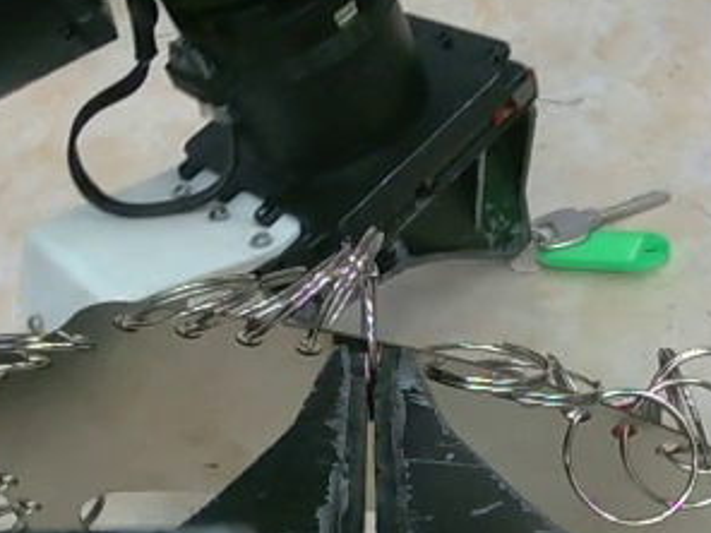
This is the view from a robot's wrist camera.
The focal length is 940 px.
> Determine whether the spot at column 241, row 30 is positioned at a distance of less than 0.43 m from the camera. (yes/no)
yes
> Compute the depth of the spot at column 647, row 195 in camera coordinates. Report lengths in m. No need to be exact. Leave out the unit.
0.35
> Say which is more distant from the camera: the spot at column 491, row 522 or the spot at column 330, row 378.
spot at column 330, row 378
